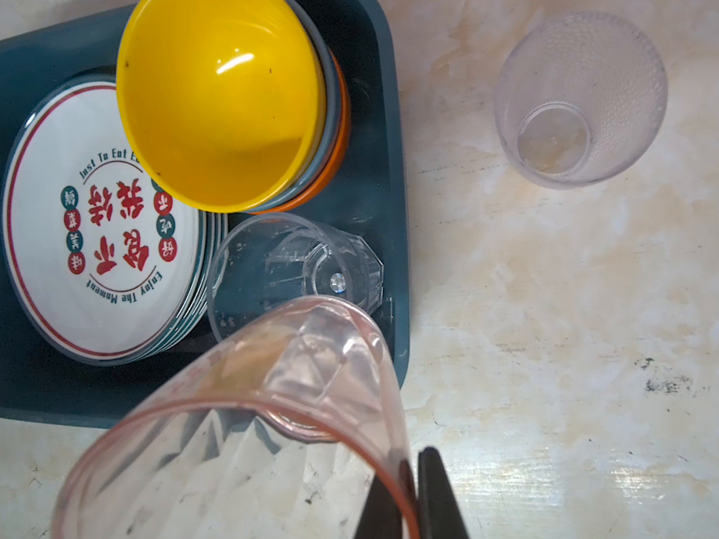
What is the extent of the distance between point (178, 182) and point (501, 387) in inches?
9.09

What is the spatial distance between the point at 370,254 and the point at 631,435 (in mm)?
204

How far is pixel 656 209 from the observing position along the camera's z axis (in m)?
0.212

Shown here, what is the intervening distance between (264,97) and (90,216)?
0.622ft

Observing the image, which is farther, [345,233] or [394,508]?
[345,233]

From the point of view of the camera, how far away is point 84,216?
1.116ft

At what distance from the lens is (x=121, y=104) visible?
21.6cm

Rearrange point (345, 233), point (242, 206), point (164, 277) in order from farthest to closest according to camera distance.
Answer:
point (164, 277) > point (345, 233) > point (242, 206)

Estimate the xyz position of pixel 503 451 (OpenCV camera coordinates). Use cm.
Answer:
(10.0, 11.7, 25.7)

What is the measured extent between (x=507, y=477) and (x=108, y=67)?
0.401m

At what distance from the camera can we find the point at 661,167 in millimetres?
209

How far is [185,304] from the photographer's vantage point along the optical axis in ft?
0.936

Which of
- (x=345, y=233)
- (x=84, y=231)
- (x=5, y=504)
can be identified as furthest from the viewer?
(x=5, y=504)

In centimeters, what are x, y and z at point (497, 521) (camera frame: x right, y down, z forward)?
(9.7, 16.4, 26.2)

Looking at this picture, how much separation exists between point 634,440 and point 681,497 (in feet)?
0.134

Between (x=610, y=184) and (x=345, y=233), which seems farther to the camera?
(x=345, y=233)

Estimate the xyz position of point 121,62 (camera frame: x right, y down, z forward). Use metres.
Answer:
(-0.121, -0.101, 0.212)

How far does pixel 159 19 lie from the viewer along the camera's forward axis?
208 millimetres

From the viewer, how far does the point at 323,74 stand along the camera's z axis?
19.5 cm

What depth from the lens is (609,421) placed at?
0.757ft

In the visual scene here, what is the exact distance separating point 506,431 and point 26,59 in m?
0.417

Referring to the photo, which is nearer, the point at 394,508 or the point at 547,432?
the point at 394,508

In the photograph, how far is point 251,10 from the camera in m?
0.200
